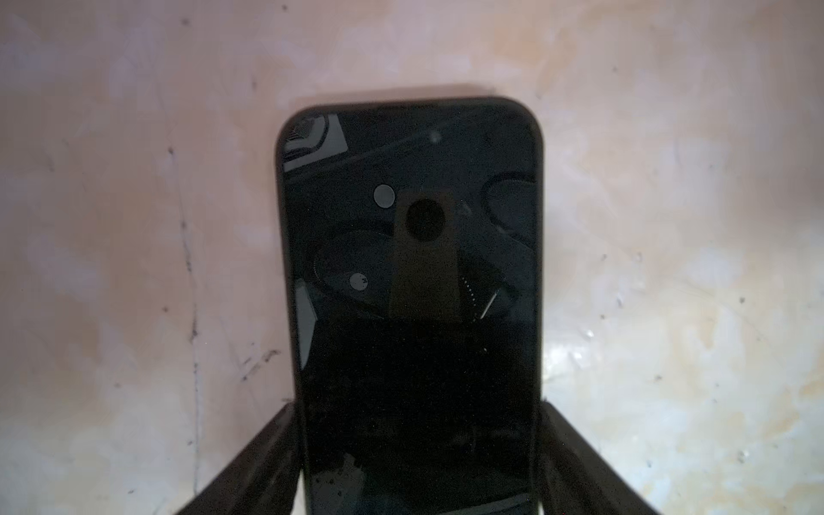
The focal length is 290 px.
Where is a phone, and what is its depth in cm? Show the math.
Position in the image: (410, 188)
Edges: (289, 306), (540, 306)
Size in the image = 540 - 289 = 251 px
Actual size ≈ 7.6 cm
Depth = focal length × actual size / size in the image = 290 × 7.6 / 251 = 8.8 cm
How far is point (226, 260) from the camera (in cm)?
9.0
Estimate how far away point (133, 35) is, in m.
0.08
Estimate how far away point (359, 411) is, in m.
0.09
